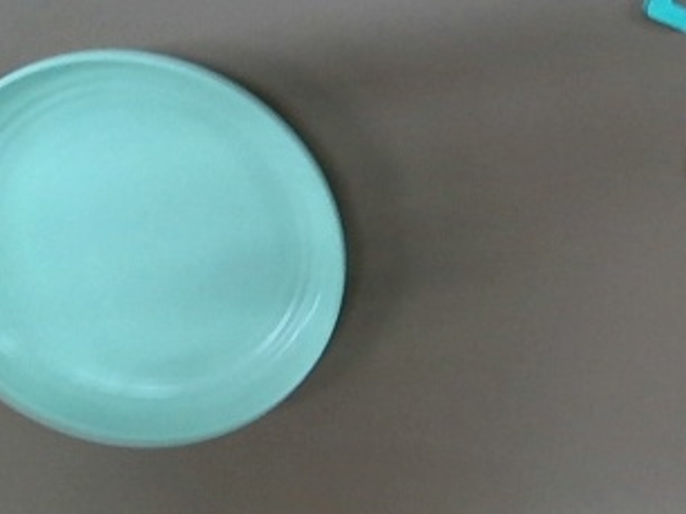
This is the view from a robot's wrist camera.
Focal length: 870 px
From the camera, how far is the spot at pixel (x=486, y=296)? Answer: 44.5 cm
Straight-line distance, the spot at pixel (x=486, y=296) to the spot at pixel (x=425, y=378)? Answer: 5.7 cm
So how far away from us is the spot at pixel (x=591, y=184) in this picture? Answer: 42.2 cm
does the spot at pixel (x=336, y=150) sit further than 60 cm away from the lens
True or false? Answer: False
